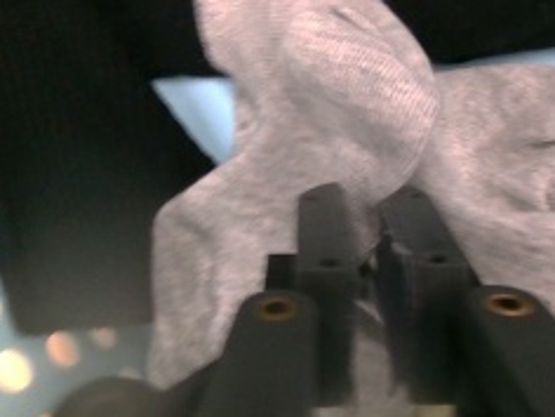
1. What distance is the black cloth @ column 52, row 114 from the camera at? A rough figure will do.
14 cm
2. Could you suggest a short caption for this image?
Robot gripper reaching into rumpled fabric
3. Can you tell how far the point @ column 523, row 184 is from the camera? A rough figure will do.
9 cm
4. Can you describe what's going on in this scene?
A dark two-fingered gripper reaches in from the bottom of the view, with its fingertips at a piece of rumpled, pale greyish-pink fabric. Dark material lies to the left and along the top, and patches of light blue show between the pieces. A few round, pale spots appear in the lower left corner.
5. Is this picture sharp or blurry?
Rather blurry and soft
